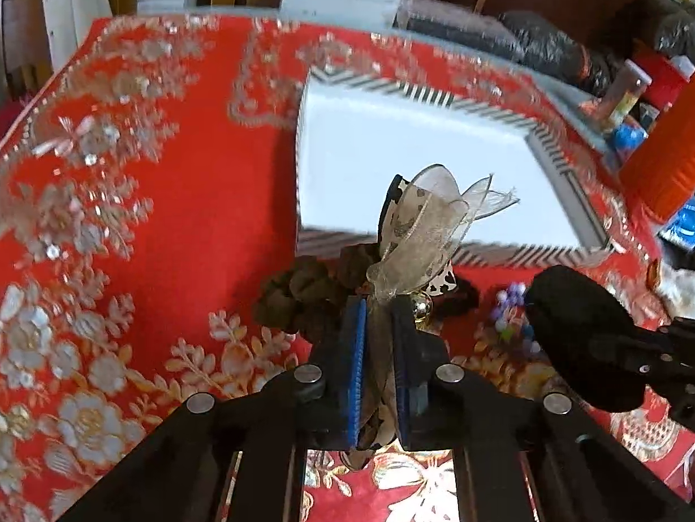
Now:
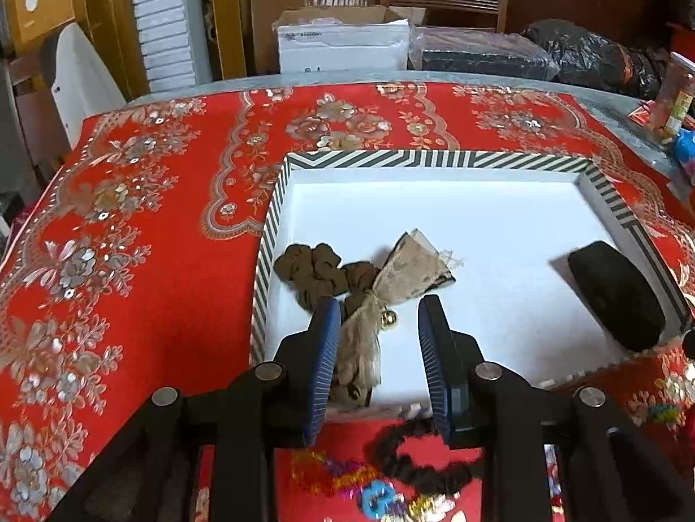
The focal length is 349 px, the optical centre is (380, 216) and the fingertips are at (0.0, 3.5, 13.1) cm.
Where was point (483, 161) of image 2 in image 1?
[458, 104]
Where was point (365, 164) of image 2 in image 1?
[369, 88]
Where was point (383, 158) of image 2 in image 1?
[384, 86]
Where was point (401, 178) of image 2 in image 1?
[393, 105]
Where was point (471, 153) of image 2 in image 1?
[449, 97]
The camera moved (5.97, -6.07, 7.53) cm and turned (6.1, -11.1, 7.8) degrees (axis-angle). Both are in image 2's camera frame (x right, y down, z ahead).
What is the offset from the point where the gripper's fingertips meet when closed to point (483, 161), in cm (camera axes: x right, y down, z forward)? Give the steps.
Match in image 1: (458, 104)
Lens distortion: too large to triangulate
Estimated depth ~ 33.2 cm
Right of the camera ~ 10.2 cm
Down from the camera ~ -5.5 cm
From the fingertips = (right, down, depth) - fingertips = (10.2, -5.5, 33.2) - (0.0, 3.5, 13.1) = (10.2, -9.0, 20.1) cm
Between the fingers? no
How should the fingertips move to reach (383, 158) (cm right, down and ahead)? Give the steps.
Match in image 1: (384, 86)
Lens distortion: small
With the camera's turn undone = (384, 86) rotated by (-6.1, 11.1, -7.8) degrees = (436, 121)
Shift in x = 436 - 383 = 53 px
Pixels from centre = 436 - 380 = 56 px
Depth = (focal length * move right - pixels from centre * move ahead) / shift = (349 * 5.97 - 56 * 7.53) / 53 = (2083.53 - 421.68) / 53 = 1661.85 / 53 = 31.4 cm
Right of the camera = (x - centre x) * depth / focal length = (383 - 380) * 31.4 / 349 = 0.3 cm
Down from the camera = (y - centre y) * depth / focal length = (158 - 216) * 31.4 / 349 = -5.2 cm
From the fingertips = (right, down, depth) - fingertips = (0.3, -5.2, 31.4) - (0.0, 3.5, 13.1) = (0.3, -8.7, 18.3) cm
Between the fingers? no
